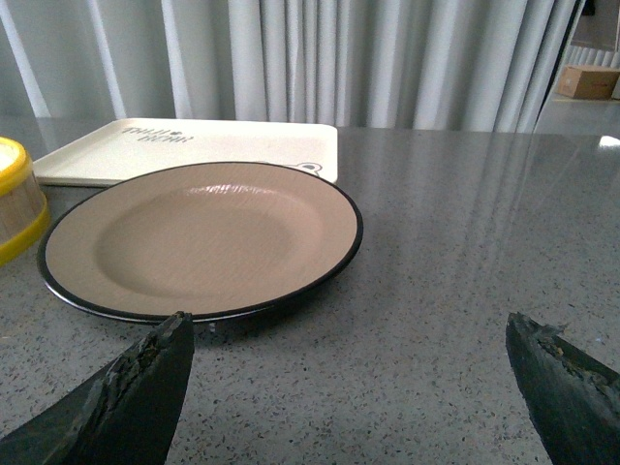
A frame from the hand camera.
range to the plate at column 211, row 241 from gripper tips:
23.8 centimeters.
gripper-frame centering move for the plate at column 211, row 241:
Left 9.0 centimeters and down 9.4 centimeters.
